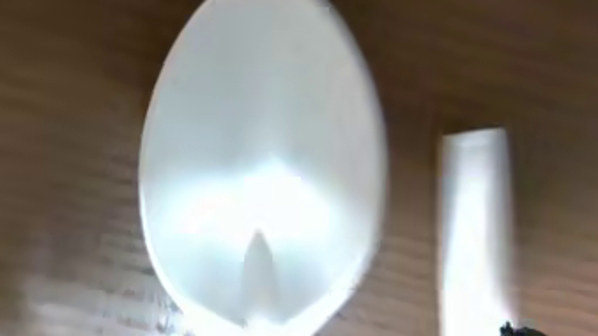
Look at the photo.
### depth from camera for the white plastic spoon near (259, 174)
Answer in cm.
9.1

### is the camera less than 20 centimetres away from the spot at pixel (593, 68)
yes

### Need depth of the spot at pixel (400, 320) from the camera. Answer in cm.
11.6

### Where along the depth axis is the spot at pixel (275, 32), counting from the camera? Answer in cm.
8.5

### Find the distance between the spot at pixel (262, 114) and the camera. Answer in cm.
8.8

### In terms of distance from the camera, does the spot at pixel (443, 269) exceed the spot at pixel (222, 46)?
yes

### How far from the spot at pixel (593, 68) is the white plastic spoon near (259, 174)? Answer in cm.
6.0

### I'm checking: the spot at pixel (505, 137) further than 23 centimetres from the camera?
no

